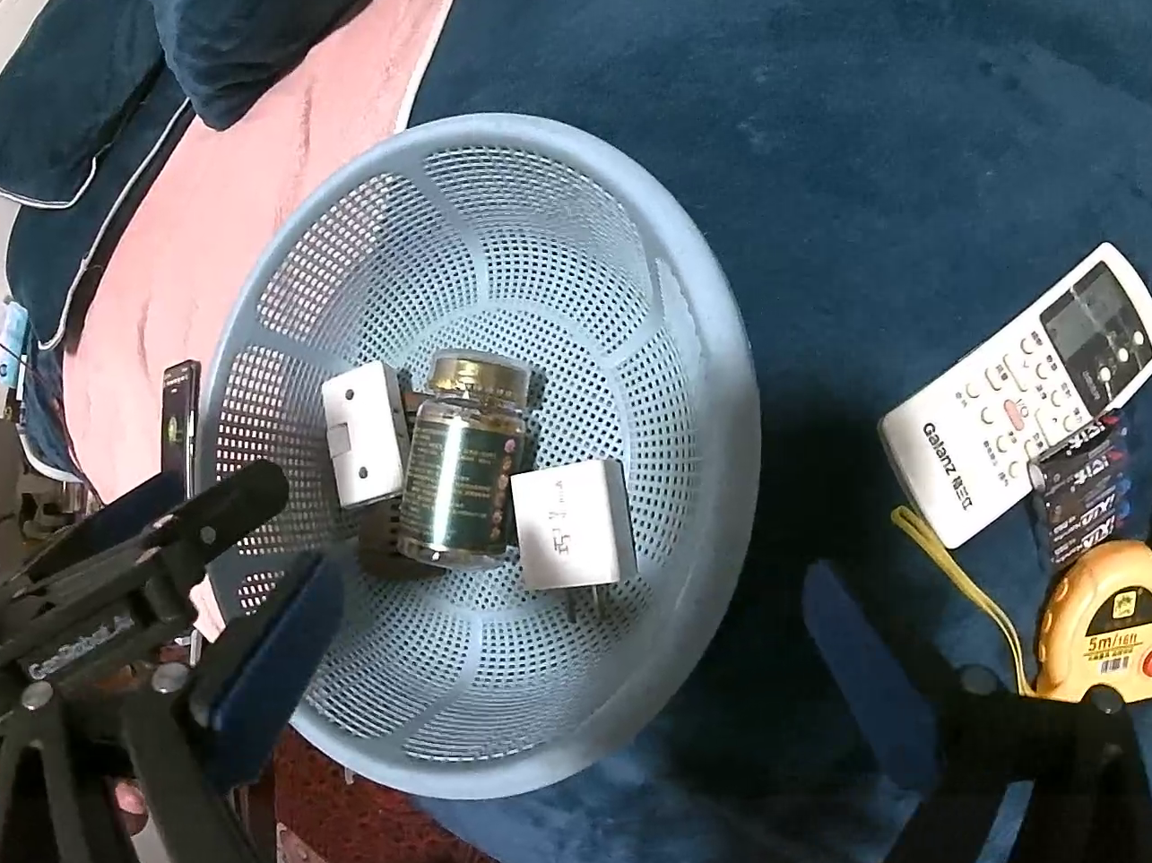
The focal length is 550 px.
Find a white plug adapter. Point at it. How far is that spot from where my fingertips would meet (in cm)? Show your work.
Where the fingertips would meet: pixel (573, 567), depth ≈ 12.9 cm
White plug adapter: pixel (570, 527), depth ≈ 19.5 cm
Forward = object depth - fingertip depth = 19.5 - 12.9 = 6.6 cm
Right of the fingertips ≈ 0.0 cm
Down from the fingertips ≈ 0.4 cm
Straight-line distance = √(forward² + right² + down²) = √(6.6² + 0.0² + 0.4²) = 6.6 cm
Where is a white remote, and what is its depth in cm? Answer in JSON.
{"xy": [1022, 407], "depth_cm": 14.6}
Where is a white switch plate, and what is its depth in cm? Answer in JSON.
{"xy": [359, 433], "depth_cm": 24.5}
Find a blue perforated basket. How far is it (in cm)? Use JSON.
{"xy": [718, 398], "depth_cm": 13.4}
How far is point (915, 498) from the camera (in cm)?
16.0
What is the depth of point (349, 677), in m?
0.21
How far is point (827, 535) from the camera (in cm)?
18.0
